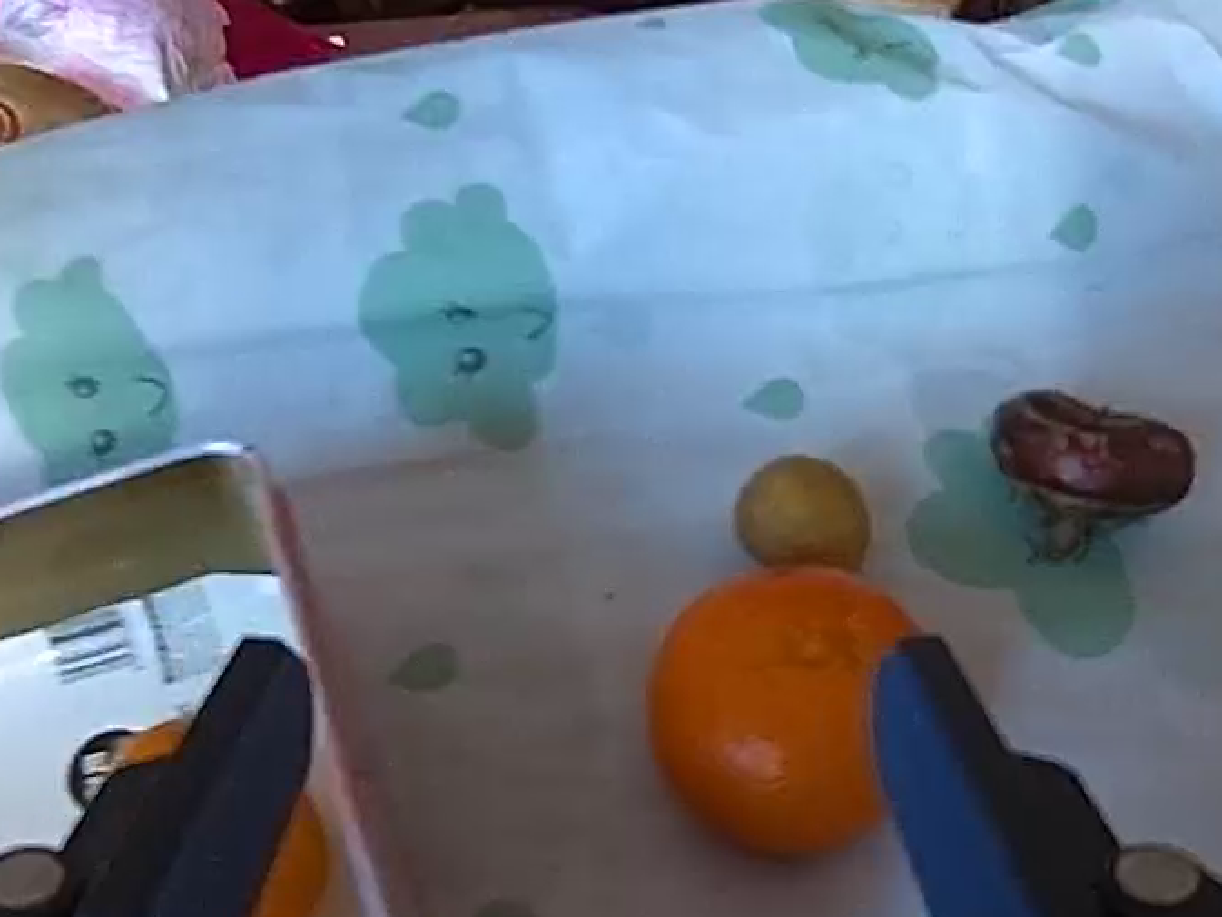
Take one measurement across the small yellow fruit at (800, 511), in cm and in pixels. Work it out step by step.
Physical size ≈ 2.5 cm
Edges: (736, 509), (868, 515)
Size in the image = √((868 − 736)² + (515 − 509)²) = 132 px
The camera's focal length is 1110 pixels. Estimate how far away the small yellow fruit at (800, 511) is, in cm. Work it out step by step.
Depth = focal length × physical size ÷ size in the image = 1110 × 2.5 ÷ 132 = 21.0 cm
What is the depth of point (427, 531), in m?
0.235
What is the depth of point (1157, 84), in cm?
26.7
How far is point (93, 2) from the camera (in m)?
1.152
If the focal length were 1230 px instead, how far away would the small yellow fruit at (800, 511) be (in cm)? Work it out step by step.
Depth = focal length × physical size ÷ size in the image = 1230 × 2.5 ÷ 132 = 23.3 cm
